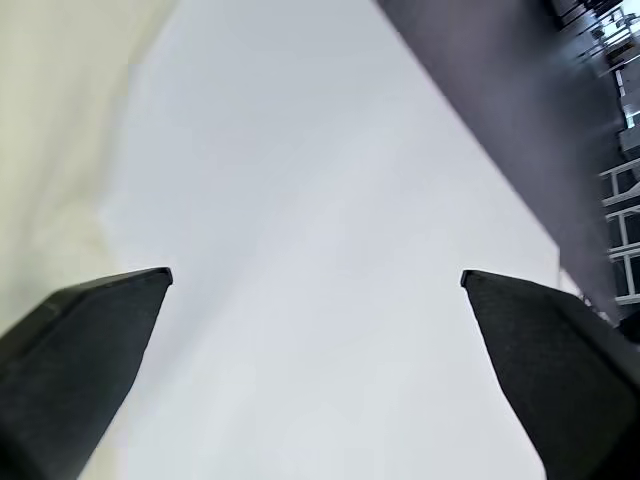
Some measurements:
[request] Guess how far the surface at x=109, y=406 is from the lens. Tell me briefly.
[reply] 73 mm.
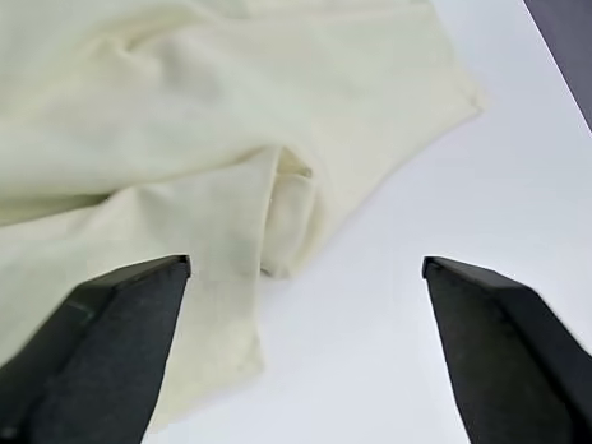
[request] Guess how far the surface at x=305, y=274 is from the lens. Tell me briefly.
[reply] 180 mm.
